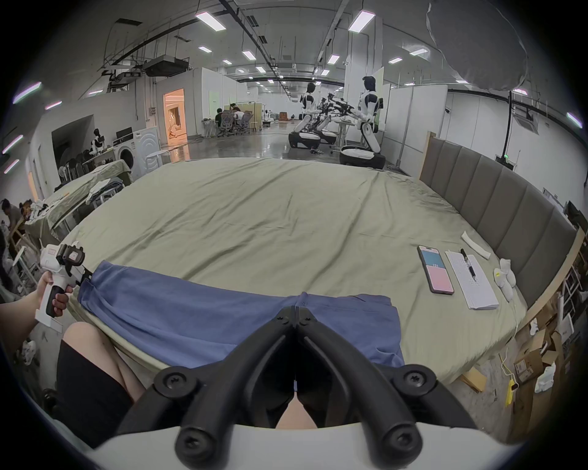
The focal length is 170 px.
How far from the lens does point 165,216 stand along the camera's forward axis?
18.76 inches

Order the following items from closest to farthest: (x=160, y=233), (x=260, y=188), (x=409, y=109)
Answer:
(x=160, y=233) → (x=260, y=188) → (x=409, y=109)

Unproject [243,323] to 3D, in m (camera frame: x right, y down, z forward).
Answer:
(-0.068, 0.119, 0.209)

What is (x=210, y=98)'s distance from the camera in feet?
17.539

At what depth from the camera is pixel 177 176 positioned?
80.0cm

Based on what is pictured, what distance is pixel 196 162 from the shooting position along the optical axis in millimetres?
1025

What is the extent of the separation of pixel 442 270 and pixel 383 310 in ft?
0.846

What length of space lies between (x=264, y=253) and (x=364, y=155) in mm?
2554

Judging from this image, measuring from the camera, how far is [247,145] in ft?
13.886

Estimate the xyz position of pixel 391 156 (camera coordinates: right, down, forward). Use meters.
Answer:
(2.171, -1.749, 3.248)

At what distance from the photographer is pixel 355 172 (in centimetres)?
93.9

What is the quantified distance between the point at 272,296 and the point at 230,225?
0.250m

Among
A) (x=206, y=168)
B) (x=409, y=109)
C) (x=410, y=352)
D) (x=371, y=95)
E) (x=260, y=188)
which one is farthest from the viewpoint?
(x=409, y=109)

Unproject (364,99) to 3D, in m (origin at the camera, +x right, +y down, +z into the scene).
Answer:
(1.025, -1.959, 1.880)

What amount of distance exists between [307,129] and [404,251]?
4671 millimetres

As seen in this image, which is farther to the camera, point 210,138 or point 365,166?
point 210,138

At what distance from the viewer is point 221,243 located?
0.393 metres

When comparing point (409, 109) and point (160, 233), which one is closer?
point (160, 233)

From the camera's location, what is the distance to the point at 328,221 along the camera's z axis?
0.494 meters

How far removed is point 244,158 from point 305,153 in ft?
9.036

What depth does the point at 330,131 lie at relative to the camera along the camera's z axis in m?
4.846

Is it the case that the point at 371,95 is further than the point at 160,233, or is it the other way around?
the point at 371,95

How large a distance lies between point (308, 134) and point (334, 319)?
4129 millimetres
